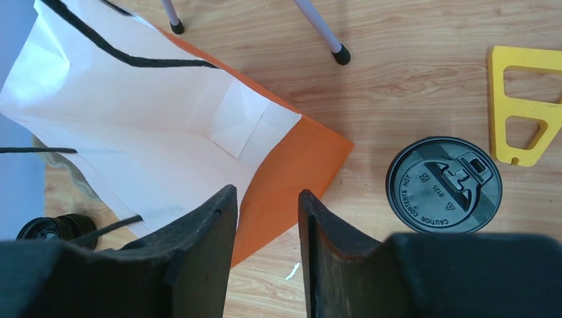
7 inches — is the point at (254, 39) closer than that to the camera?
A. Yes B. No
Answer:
B
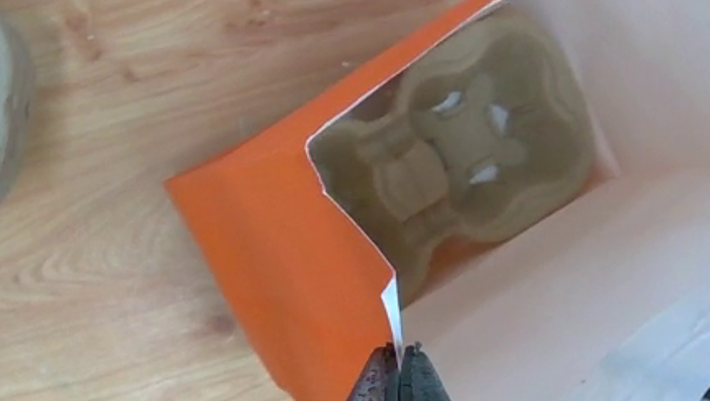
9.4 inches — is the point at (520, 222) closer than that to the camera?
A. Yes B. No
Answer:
B
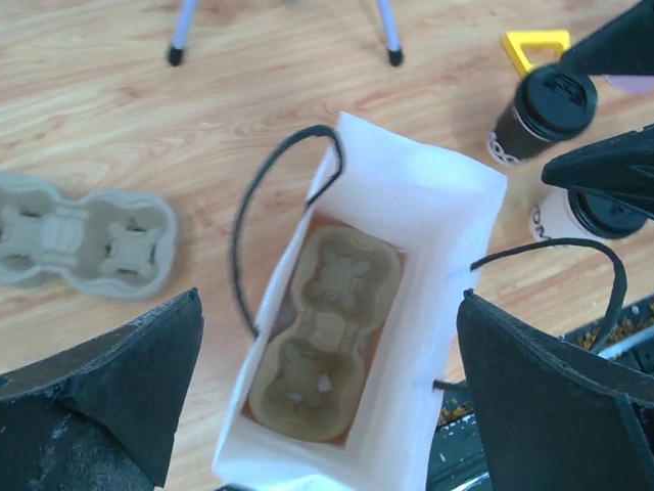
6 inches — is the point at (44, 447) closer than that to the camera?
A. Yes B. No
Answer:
A
